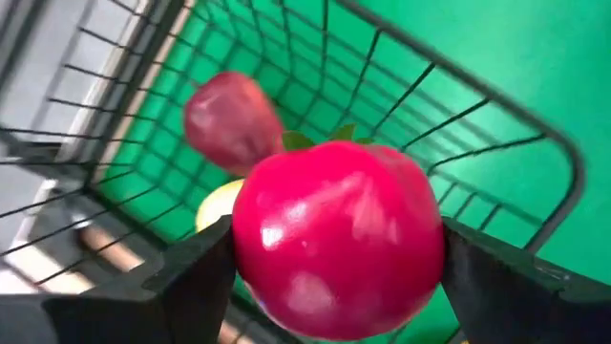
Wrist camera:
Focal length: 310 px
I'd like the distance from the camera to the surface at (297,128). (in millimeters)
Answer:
About 266 mm.
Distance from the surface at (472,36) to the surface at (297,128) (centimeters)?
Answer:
About 15.5 cm.
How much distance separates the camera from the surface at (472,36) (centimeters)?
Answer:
About 23.7 cm.
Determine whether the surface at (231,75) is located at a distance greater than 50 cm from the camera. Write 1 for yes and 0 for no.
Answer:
0
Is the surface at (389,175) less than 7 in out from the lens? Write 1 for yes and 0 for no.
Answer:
1
